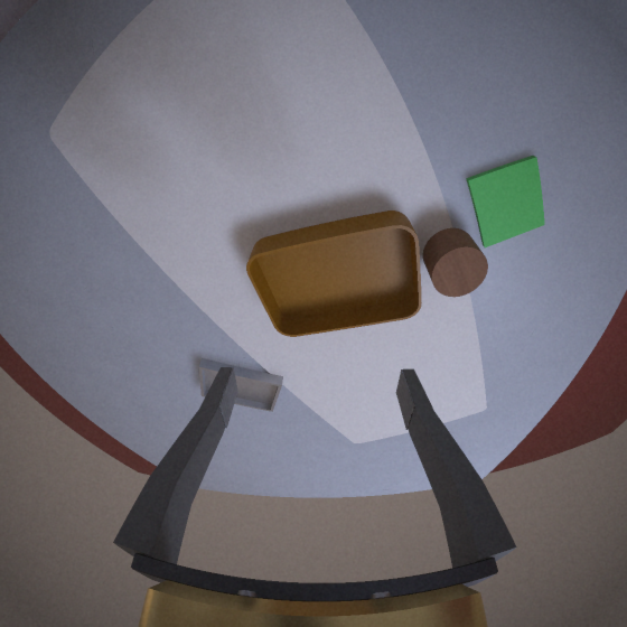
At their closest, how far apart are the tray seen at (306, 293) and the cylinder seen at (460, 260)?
0.3 inches

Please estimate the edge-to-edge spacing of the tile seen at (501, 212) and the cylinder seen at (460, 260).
0.3 inches

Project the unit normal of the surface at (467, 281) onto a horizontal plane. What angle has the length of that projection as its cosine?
90 degrees

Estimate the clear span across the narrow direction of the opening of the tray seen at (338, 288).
3.4 inches

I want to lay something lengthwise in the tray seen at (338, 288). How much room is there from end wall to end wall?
4.9 inches

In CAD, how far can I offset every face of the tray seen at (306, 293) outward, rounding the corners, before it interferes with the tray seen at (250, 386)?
4.1 inches

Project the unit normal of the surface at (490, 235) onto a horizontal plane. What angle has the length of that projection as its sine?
0 degrees

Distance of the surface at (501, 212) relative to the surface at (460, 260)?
2.2 inches

